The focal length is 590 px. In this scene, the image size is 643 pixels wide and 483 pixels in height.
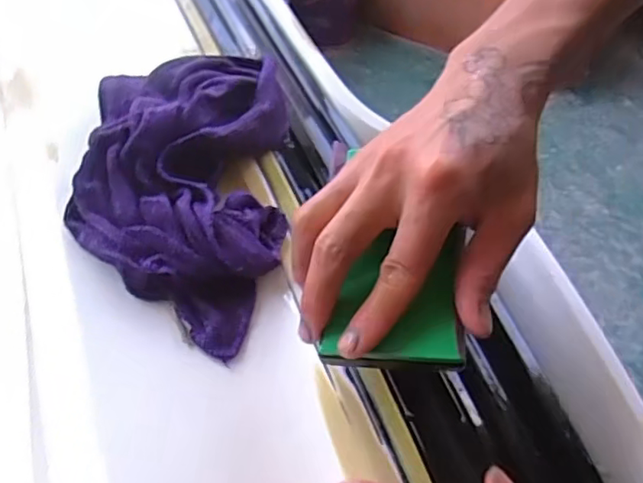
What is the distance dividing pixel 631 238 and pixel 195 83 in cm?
162.1

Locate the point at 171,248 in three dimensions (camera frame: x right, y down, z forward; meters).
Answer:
(-0.086, 0.004, 0.341)

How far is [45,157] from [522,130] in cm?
31.5

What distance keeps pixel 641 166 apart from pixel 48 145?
1.897 metres

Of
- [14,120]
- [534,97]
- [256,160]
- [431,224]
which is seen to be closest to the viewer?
[431,224]

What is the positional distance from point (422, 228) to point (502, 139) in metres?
0.060

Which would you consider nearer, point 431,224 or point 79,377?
point 431,224

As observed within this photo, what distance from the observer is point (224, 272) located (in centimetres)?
34.3

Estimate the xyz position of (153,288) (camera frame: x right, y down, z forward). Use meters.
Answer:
(-0.097, 0.027, 0.342)

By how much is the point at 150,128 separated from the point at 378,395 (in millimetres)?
207

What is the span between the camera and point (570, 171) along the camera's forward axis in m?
1.909

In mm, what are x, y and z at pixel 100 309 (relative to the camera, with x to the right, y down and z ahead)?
(-126, 39, 338)

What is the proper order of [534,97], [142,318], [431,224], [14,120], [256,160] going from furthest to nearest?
[14,120], [256,160], [142,318], [534,97], [431,224]

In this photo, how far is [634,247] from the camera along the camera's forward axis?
1.678 metres

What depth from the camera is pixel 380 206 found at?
0.916ft

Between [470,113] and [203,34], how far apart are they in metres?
0.303

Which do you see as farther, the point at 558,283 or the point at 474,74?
the point at 558,283

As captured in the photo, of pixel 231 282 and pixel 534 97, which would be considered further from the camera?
pixel 231 282

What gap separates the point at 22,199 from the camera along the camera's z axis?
418mm

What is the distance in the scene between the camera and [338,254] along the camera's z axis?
0.913 ft

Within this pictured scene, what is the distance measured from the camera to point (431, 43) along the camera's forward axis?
232.5 centimetres

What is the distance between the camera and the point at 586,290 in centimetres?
162.0

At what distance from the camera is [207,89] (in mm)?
397
